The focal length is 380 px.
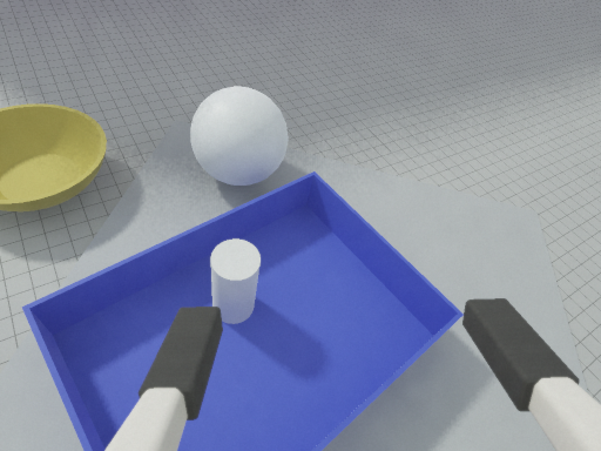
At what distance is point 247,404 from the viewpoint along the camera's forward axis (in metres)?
0.189

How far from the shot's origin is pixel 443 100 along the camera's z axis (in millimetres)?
411

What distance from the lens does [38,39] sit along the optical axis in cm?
36.2

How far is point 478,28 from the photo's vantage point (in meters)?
0.552

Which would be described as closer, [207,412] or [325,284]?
[207,412]

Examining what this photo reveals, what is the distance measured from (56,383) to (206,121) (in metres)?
0.158

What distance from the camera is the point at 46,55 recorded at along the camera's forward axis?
0.348 metres

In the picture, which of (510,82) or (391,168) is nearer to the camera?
(391,168)

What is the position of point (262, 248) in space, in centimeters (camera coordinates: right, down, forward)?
(-2.5, 1.5, 24.8)

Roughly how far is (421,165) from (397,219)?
3.01 inches

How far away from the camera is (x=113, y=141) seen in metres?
0.294

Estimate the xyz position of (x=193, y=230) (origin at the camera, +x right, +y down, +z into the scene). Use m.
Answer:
(-0.059, 0.003, 0.211)

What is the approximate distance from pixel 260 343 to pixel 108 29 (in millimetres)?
366

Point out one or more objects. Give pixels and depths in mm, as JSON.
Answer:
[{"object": "ball", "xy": [238, 135], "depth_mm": 234}, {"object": "bowl", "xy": [46, 155], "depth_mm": 269}, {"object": "tray", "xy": [268, 361], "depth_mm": 204}, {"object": "cylinder", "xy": [235, 278], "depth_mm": 177}]

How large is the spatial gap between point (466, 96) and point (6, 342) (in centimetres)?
45.2

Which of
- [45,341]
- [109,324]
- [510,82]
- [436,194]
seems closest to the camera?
[45,341]

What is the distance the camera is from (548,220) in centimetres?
31.8

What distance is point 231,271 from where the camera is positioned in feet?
0.587
